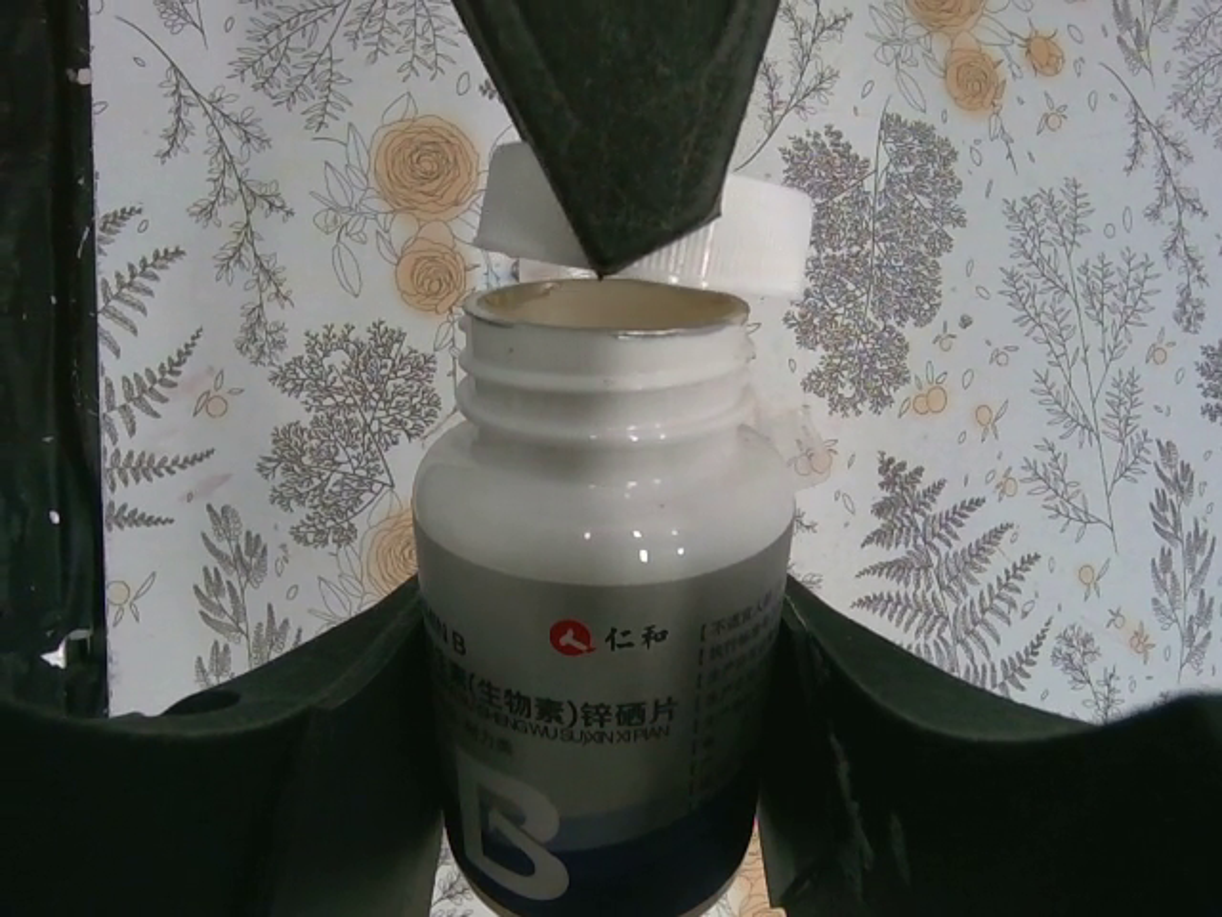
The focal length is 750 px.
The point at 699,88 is 22.6 cm above the table.
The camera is 28.8 cm above the table.
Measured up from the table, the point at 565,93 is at 22.5 cm.
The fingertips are 14.1 cm off the table.
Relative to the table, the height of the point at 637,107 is 22.5 cm.
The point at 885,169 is 0.0 cm above the table.
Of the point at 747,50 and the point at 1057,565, the point at 747,50 is higher.
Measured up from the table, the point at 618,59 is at 22.6 cm.
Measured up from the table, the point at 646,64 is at 22.7 cm.
